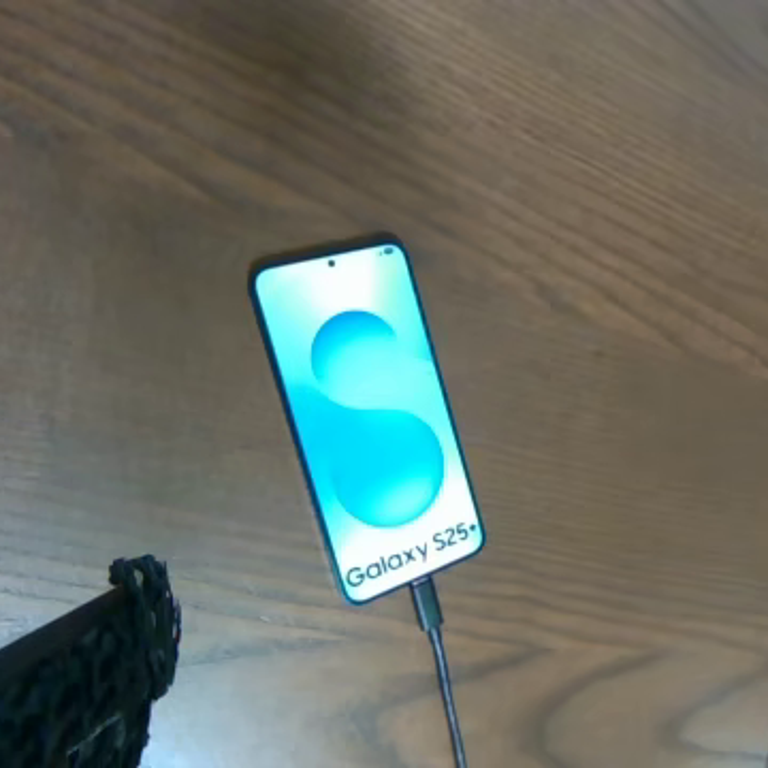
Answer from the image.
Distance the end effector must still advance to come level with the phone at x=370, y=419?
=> 20.6 cm
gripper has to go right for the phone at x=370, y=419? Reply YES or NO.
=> NO
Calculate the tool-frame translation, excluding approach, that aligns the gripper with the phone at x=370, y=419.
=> 5.3 cm left, then 8.0 cm down
